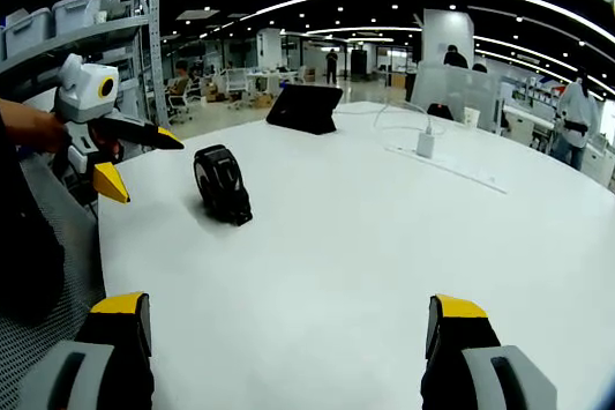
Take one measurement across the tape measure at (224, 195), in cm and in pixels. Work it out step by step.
Real span ≈ 10.4 cm
Opposite edges: (208, 146), (233, 222)
Span in the image = √((233 - 208)² + (222 - 146)²) = 80 px
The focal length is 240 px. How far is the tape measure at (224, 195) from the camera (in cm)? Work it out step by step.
Depth = focal length · real span / span in the image = 240 · 10.4 / 80 = 31.2 cm
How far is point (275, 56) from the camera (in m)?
5.24
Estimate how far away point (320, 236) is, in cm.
27.9
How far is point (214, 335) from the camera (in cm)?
16.4
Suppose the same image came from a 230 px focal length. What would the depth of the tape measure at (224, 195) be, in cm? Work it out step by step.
Depth = focal length · real span / span in the image = 230 · 10.4 / 80 = 29.9 cm
